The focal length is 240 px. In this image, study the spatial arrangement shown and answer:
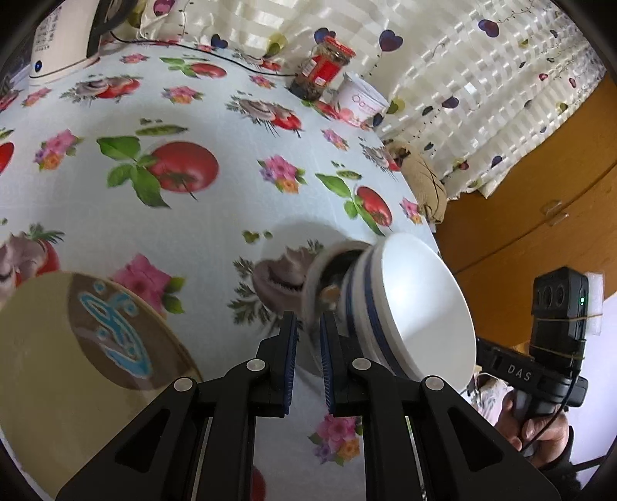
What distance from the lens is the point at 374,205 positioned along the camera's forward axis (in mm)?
309

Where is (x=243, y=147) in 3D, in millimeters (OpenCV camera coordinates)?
(-66, -117, 224)

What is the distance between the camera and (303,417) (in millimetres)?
140

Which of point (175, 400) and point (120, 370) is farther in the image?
point (120, 370)

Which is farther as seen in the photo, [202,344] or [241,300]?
[241,300]

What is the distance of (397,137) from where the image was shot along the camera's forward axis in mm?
637

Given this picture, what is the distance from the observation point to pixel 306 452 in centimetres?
12.7

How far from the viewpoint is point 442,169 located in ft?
2.60

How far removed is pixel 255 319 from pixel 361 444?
0.454 feet

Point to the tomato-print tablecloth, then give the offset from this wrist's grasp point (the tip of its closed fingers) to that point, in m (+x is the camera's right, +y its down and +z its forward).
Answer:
(216, 216), offset (-0.070, -0.068, 0.043)

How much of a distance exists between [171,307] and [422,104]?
2.344 ft

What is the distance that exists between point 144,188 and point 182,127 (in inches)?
3.62

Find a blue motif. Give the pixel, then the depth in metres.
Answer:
(114,326), 0.083 metres

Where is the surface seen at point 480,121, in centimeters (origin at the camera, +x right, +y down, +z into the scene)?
(63.0, -49.8, 57.6)

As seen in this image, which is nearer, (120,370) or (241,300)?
(120,370)

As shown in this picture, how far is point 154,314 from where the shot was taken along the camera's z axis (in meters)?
0.10

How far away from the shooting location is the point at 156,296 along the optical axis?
0.12 meters

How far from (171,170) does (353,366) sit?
193 mm

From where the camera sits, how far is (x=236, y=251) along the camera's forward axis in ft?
0.56

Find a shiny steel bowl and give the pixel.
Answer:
[320, 278]
